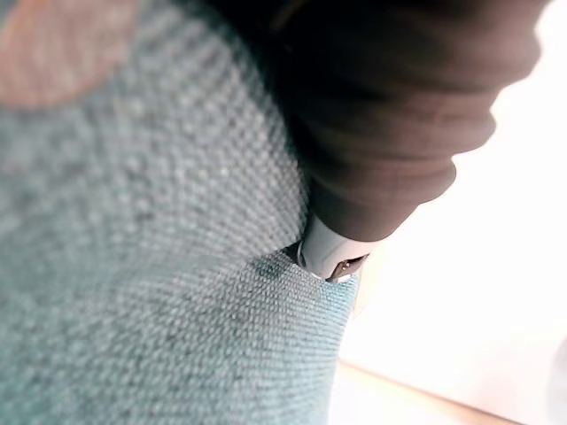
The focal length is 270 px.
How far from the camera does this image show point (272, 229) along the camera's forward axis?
0.073 meters

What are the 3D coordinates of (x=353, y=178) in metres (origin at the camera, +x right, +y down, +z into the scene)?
(0.015, -0.010, 0.064)

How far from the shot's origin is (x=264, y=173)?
0.211 feet

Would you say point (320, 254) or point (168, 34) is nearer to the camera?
point (168, 34)

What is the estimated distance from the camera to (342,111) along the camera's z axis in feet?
0.185

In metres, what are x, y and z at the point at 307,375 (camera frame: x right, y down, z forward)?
(0.006, 0.056, 0.096)

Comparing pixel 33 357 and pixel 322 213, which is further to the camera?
pixel 322 213

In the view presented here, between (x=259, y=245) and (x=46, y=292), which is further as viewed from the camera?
(x=259, y=245)

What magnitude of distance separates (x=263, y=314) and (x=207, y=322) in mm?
18

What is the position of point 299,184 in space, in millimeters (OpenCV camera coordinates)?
(3, -10, 73)

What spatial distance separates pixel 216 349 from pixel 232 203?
0.039 m

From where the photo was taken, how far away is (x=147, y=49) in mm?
42

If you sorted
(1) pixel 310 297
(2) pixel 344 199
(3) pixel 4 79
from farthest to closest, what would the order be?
(1) pixel 310 297 → (2) pixel 344 199 → (3) pixel 4 79

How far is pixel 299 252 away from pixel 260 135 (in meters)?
0.040

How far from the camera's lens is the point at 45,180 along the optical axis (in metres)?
0.039

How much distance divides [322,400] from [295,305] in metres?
0.063

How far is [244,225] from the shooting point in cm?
6.6

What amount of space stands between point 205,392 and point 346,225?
0.055 meters

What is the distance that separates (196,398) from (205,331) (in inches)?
0.60

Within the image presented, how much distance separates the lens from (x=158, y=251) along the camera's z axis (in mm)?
53

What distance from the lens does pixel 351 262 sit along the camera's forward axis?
86mm

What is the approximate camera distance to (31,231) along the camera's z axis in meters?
0.039

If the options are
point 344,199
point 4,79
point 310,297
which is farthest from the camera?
point 310,297
